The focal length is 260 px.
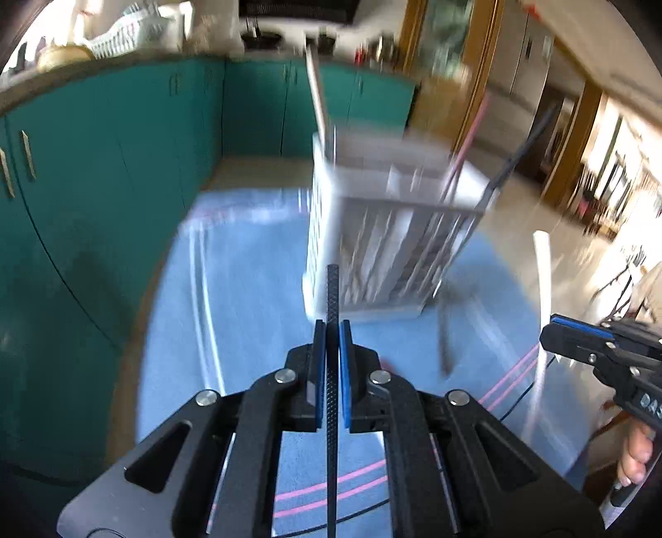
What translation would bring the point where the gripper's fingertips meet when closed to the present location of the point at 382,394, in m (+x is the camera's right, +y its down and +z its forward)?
(0.016, 0.004, -0.064)

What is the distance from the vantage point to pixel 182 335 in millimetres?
202

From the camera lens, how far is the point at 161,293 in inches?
9.01

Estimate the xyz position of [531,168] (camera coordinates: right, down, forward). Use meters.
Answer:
(3.314, -1.561, 3.023)

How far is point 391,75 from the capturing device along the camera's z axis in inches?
50.55

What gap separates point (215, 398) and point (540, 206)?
4.226m

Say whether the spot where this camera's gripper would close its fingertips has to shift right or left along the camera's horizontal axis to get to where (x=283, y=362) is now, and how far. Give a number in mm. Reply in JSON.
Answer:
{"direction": "left", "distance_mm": 41}

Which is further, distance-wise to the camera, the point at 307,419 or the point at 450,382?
the point at 450,382

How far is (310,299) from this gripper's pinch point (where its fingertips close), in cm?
11.7

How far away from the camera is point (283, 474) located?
0.135 meters

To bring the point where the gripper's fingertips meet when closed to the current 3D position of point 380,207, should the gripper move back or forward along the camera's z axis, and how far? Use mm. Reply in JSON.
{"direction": "forward", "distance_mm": 31}

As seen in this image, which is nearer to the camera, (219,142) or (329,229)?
(329,229)

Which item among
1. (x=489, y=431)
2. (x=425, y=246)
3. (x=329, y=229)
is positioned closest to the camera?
(x=489, y=431)

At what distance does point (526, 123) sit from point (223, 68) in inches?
87.17

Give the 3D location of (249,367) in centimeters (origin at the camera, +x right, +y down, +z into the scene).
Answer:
(-6.9, 8.9, 19.6)

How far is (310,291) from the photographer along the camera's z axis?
24.9 cm

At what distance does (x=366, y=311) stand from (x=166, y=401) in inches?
8.29

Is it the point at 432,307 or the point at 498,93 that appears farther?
the point at 498,93

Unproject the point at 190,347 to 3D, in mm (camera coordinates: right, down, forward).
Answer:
(-127, 76, 196)

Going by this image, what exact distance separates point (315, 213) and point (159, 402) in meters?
0.206

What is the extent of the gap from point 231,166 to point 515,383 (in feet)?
5.799

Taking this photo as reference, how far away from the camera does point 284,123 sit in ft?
4.810

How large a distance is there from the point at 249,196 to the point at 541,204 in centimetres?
428.8

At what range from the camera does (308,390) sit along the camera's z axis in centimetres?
6.9

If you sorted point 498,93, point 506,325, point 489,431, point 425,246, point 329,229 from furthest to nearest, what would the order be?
point 498,93 > point 506,325 > point 425,246 > point 329,229 > point 489,431

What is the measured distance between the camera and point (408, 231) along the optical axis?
0.183 metres

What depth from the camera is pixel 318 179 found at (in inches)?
6.91
